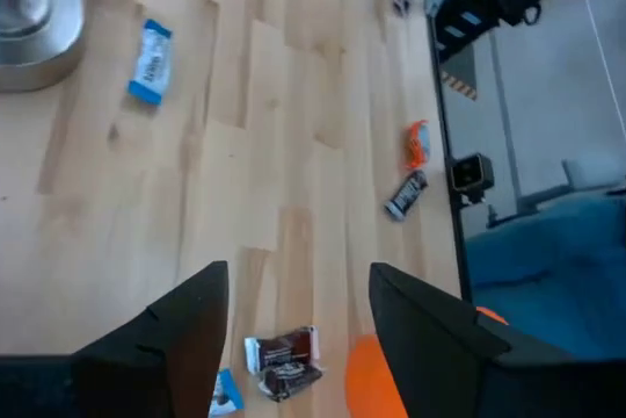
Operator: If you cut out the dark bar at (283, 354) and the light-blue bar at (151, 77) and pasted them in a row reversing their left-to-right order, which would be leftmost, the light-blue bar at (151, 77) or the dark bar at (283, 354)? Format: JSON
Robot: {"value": "the dark bar"}
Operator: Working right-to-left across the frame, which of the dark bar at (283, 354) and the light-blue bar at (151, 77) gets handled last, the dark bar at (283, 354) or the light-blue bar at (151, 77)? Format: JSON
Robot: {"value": "the light-blue bar"}
